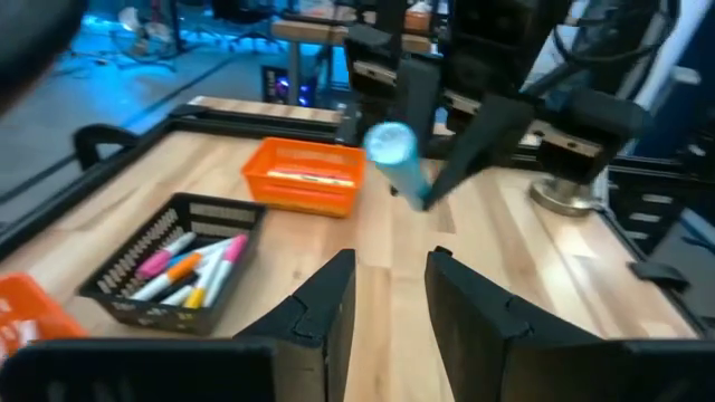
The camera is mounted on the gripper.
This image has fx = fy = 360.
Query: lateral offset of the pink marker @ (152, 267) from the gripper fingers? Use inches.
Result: 8.3 inches left
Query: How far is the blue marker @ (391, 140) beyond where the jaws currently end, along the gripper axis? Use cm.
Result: 5.8 centimeters
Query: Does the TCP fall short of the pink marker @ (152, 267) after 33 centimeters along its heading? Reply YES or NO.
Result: NO
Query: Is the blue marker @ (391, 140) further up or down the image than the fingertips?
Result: up
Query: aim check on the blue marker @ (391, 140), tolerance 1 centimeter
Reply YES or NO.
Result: NO
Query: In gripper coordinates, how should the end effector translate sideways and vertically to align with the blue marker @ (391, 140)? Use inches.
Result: 0.1 inches right, 1.1 inches up
